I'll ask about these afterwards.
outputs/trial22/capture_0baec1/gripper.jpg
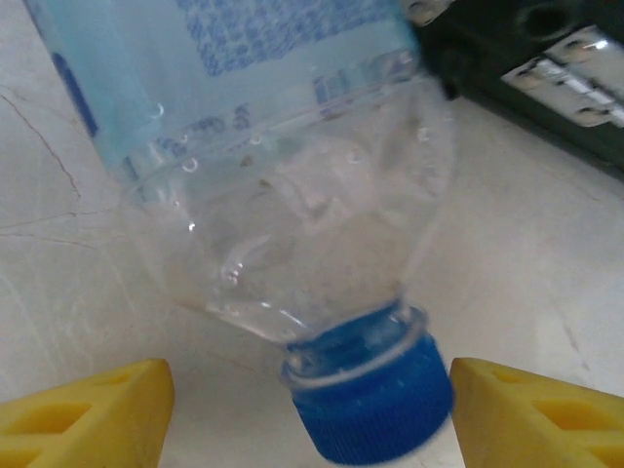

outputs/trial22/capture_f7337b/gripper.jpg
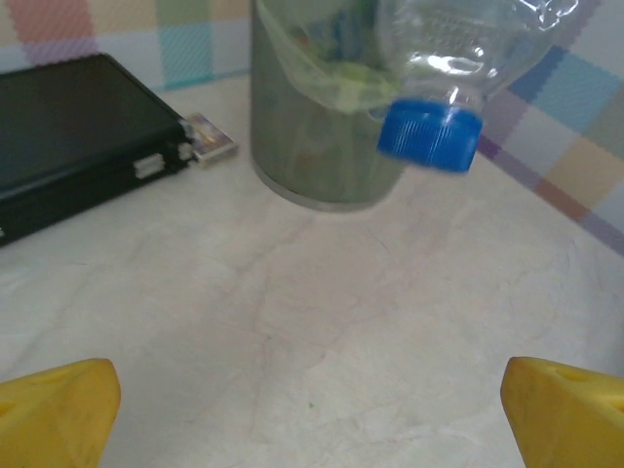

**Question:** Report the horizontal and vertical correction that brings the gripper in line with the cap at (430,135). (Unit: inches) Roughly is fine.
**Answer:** Move the gripper 2 inches to the right and 2 inches up.

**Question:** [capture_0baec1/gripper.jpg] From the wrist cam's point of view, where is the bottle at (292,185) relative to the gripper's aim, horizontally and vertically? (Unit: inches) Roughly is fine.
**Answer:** Just 0 inches to the left and 2 inches up.

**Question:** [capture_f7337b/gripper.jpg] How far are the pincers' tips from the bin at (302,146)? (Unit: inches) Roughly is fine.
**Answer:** I estimate 14 inches.

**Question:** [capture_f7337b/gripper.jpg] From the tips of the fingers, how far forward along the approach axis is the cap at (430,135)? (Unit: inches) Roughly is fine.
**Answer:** I'd say 2 inches.

